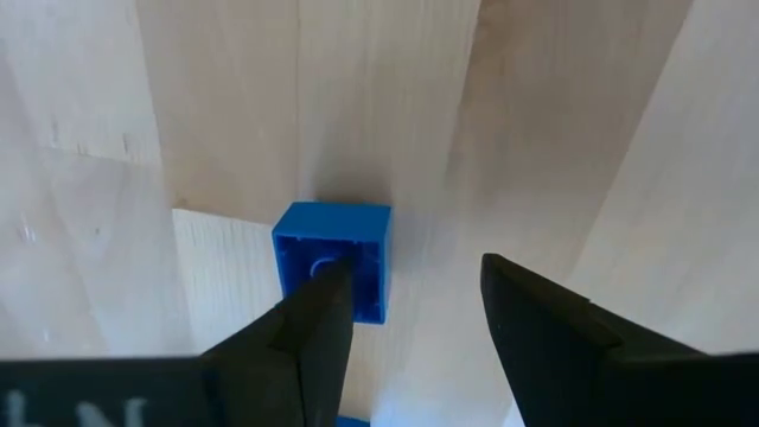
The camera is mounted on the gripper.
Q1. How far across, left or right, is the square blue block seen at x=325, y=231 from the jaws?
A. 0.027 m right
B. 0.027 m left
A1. B

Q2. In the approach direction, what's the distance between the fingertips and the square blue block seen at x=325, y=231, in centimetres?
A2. 0.5 cm

